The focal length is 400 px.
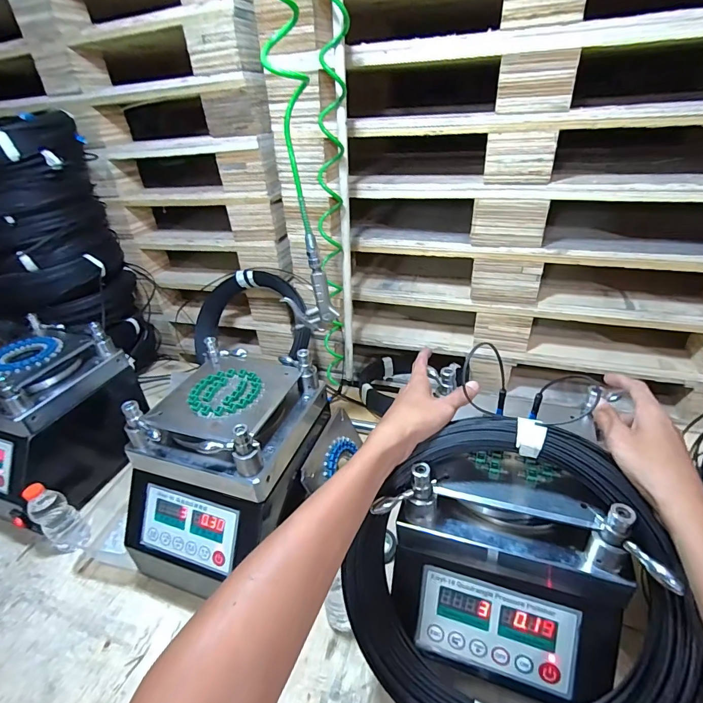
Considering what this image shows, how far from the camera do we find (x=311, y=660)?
1.742ft

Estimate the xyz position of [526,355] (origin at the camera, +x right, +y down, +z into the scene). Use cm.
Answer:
(40.7, 0.9, 94.1)

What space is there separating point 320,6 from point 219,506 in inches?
33.98

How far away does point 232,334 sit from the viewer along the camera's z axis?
1294 mm

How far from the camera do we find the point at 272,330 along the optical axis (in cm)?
119.8

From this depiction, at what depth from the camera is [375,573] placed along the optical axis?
17.47 inches

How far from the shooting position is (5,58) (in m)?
1.123

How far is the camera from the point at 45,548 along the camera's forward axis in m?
0.704

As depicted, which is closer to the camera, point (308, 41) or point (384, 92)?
point (308, 41)

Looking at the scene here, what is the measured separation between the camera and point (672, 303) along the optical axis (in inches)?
33.35

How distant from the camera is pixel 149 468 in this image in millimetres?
553

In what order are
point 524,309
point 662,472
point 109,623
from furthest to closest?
point 524,309, point 109,623, point 662,472

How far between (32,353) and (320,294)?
1.778ft

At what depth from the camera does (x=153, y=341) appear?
1.214m

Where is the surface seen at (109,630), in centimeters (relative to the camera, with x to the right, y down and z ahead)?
(-35.2, 40.6, 58.8)

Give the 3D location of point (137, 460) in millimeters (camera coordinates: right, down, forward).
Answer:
(-295, 150, 558)

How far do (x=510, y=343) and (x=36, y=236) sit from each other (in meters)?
1.104

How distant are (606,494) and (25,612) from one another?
0.815m

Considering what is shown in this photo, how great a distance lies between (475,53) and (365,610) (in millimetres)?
842

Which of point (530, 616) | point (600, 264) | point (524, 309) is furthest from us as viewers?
point (524, 309)

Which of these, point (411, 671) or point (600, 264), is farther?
point (600, 264)

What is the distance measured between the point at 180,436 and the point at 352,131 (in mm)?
669
